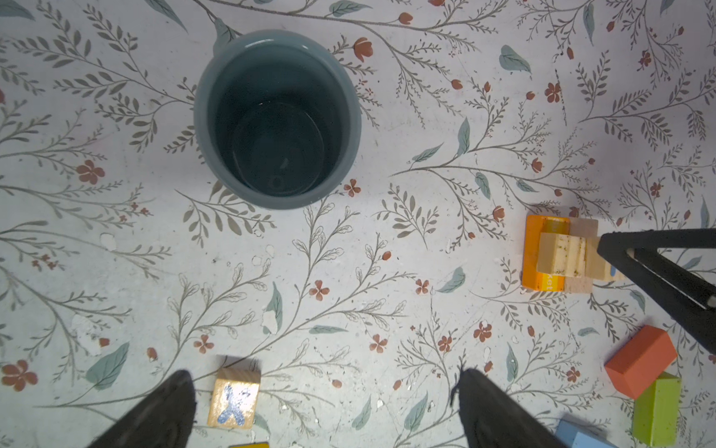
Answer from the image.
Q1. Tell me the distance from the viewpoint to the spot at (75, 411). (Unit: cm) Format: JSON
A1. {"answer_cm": 16.6}

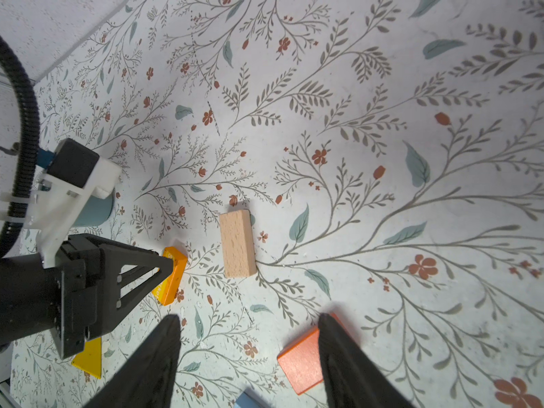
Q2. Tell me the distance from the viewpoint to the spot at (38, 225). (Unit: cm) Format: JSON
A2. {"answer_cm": 15.7}

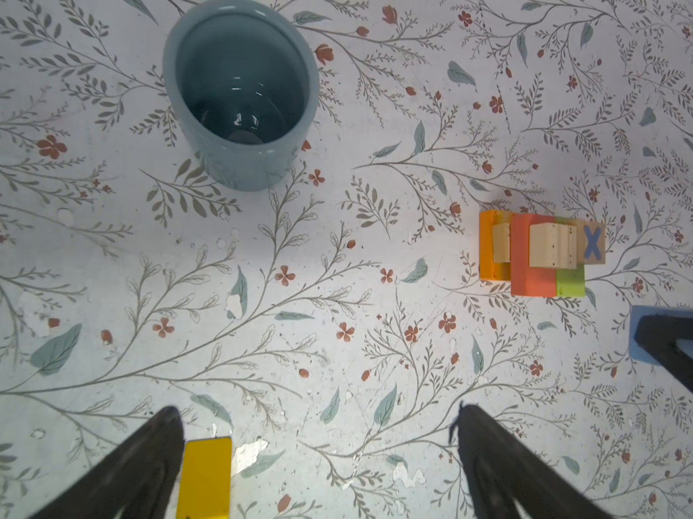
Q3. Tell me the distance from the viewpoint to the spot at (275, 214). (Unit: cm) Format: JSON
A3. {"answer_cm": 21.7}

